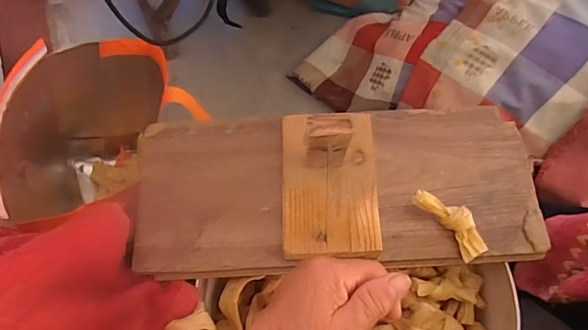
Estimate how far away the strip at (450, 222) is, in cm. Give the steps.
Edge pixels: (419, 189), (476, 257)
Physical span: about 8.2 cm
Span in the image = sqrt((476 - 419)^2 + (257 - 189)^2) = 89 px
Focal length: about 440 px
Distance = focal length * physical span / span in the image = 440 * 8.2 / 89 = 40.5 cm
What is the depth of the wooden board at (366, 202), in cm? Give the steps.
Edge pixels: (138, 205), (534, 184)
Physical span: about 38.8 cm
Span in the image = sqrt((534 - 138)^2 + (205 - 184)^2) = 397 px
Distance = focal length * physical span / span in the image = 440 * 38.8 / 397 = 43.0 cm
